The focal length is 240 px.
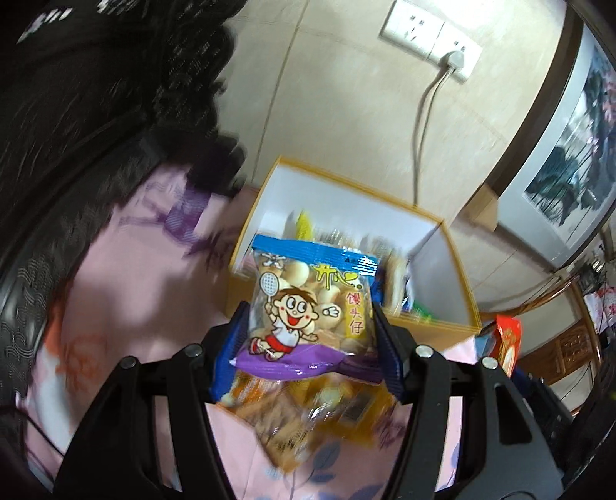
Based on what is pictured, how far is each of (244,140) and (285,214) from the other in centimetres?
17.1

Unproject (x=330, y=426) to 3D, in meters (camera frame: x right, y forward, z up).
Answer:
(0.026, 0.213, -0.209)

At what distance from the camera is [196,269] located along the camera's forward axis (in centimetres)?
30.9

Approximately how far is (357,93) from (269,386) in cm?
44.7

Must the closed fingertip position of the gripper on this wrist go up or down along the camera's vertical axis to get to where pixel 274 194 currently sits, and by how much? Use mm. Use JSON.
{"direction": "up", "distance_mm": 121}

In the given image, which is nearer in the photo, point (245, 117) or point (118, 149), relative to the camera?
point (118, 149)

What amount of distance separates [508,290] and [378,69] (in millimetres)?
926

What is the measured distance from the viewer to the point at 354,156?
428mm

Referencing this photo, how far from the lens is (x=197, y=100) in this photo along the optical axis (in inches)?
11.47

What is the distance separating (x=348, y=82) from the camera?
0.33 metres

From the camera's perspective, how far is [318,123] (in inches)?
15.24

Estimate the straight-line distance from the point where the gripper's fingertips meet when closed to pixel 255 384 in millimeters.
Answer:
154

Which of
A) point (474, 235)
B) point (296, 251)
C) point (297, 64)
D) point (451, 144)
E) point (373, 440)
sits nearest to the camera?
point (296, 251)

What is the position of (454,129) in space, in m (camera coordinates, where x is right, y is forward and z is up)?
(0.280, 0.349, 0.220)

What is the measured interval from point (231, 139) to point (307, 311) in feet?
1.17

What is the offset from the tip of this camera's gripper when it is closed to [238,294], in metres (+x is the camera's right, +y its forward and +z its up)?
(-0.067, 0.090, -0.014)

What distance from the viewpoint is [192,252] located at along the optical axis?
1.068ft

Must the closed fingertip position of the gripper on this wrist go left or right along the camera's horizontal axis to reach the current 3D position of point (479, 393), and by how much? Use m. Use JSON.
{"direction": "right", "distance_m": 0.055}

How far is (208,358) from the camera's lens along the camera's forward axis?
0.07 metres

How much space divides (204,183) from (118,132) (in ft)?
0.64

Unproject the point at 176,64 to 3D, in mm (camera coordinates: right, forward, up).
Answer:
(-202, 240, 278)

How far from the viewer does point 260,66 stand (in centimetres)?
31.5

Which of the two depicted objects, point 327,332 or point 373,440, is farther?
point 373,440

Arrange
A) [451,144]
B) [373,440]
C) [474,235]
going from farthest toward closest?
[474,235]
[451,144]
[373,440]

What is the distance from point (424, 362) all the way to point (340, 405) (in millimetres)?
206

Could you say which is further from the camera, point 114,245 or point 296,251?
point 114,245

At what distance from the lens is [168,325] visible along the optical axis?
0.24 metres
